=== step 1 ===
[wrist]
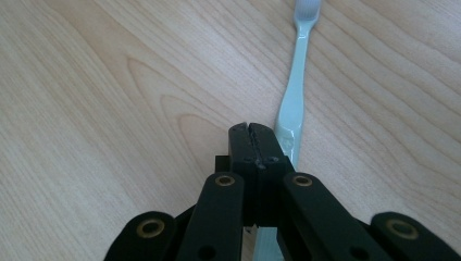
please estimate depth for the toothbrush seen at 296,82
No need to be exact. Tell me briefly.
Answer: The depth is 12 centimeters.
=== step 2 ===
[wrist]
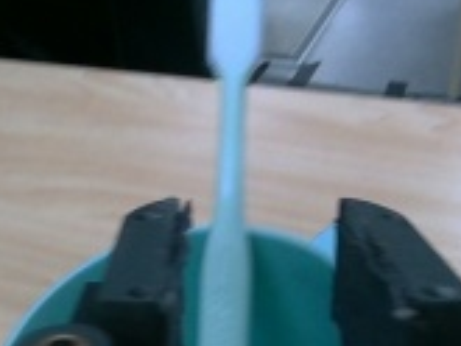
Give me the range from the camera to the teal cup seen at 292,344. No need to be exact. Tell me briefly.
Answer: I'd say 16 centimeters.
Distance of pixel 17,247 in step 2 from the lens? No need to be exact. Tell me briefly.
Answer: That's 30 centimeters.
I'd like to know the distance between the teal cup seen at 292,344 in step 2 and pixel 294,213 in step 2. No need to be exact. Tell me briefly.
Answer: I'd say 14 centimeters.
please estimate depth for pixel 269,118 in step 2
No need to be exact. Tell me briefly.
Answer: 37 centimeters, roughly.
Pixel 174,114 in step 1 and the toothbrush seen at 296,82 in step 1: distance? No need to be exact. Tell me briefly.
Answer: About 6 centimeters, straight-line.
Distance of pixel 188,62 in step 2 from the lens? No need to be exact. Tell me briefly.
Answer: It's about 161 centimeters away.
